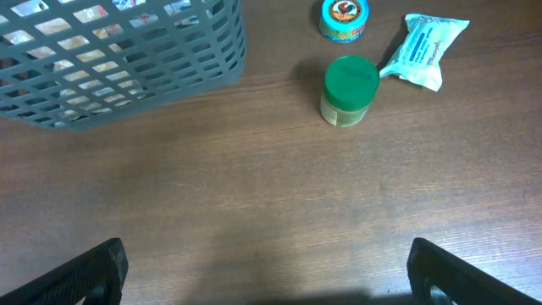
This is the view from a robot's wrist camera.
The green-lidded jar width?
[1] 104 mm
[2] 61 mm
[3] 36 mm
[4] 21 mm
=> [2] 61 mm
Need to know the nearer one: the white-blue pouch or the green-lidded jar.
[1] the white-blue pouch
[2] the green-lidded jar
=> [2] the green-lidded jar
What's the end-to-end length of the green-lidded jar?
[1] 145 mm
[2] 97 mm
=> [2] 97 mm
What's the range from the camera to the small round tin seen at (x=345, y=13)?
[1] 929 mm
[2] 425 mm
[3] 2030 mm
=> [2] 425 mm
